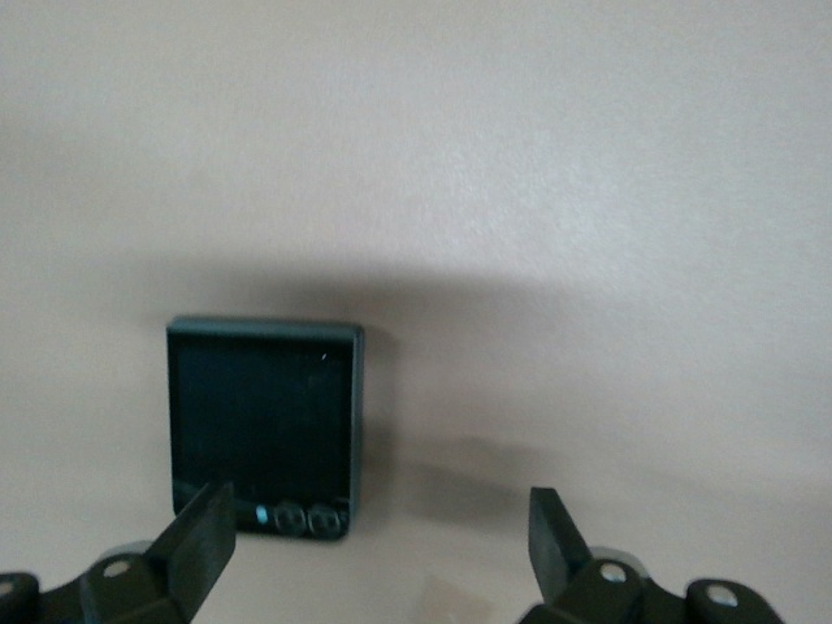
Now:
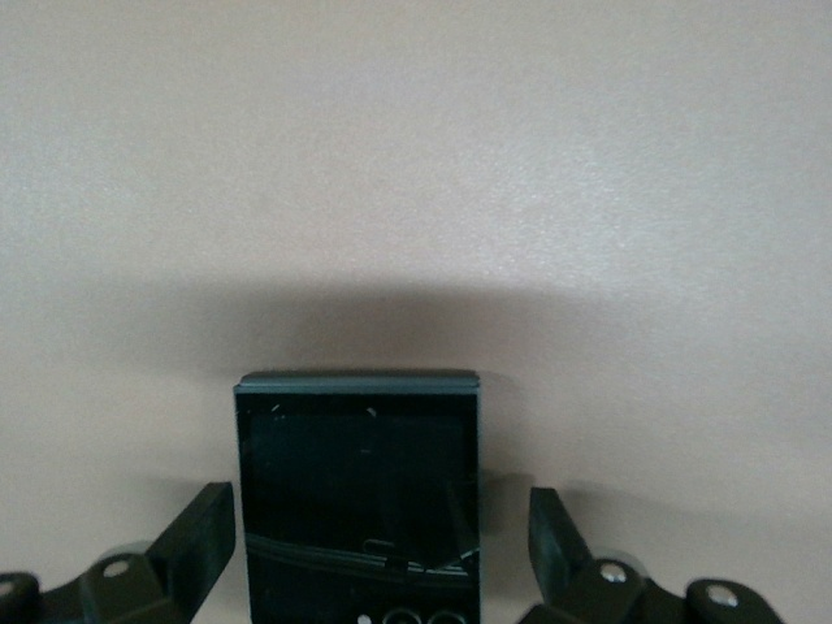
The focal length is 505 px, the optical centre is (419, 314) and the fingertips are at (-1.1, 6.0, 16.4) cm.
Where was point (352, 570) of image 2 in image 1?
[253, 473]
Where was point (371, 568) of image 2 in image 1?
[266, 472]
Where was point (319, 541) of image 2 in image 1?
[226, 448]
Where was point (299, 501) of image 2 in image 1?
[212, 416]
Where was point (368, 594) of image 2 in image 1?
[265, 490]
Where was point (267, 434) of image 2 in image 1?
[189, 364]
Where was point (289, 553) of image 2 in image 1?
[204, 461]
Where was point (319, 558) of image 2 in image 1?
[225, 461]
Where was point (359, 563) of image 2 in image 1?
[258, 468]
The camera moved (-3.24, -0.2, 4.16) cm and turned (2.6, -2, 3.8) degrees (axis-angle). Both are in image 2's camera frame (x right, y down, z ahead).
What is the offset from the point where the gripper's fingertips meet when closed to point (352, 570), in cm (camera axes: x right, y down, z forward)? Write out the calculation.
Match in image 1: (253, 473)
Lens distortion: small
Without the rotation = (253, 473) rotated by (-2.6, 2, -3.8) degrees = (282, 507)
Disparity in x = 282 - 352 = -70 px
Pixels from centre = 282 - 419 = -137 px
Depth = (focal length * move right - pixels from centre * move ahead) / disparity = (505 * (-3.24) - (-137) * 4.16) / (-70) = (-1636.2 - (-569.92)) / (-70) = -1066.28 / (-70) = 15.2 cm
Right of the camera = (x - centre x) * depth / focal length = (352 - 419) * 15.2 / 505 = -2.0 cm
Down from the camera = (y - centre y) * depth / focal length = (570 - 314) * 15.2 / 505 = 7.7 cm
From the fingertips = (right, down, depth) - fingertips = (-2.0, 7.7, 15.2) - (-1.1, 6.0, 16.4) = (-0.9, 1.7, -1.2) cm
Between the fingers? maybe
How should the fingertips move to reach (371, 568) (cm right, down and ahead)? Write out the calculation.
Match in image 1: (266, 472)
Lens distortion: small
Without the rotation = (266, 472) rotated by (-2.6, 2, -3.8) degrees = (294, 505)
Disparity in x = 294 - 371 = -77 px
Pixels from centre = 294 - 419 = -125 px
Depth = (focal length * move right - pixels from centre * move ahead) / disparity = (505 * (-3.24) - (-125) * 4.16) / (-77) = (-1636.2 - (-520)) / (-77) = -1116.2 / (-77) = 14.5 cm
Right of the camera = (x - centre x) * depth / focal length = (371 - 419) * 14.5 / 505 = -1.4 cm
Down from the camera = (y - centre y) * depth / focal length = (568 - 314) * 14.5 / 505 = 7.3 cm
From the fingertips = (right, down, depth) - fingertips = (-1.4, 7.3, 14.5) - (-1.1, 6.0, 16.4) = (-0.3, 1.3, -1.9) cm
Between the fingers? maybe
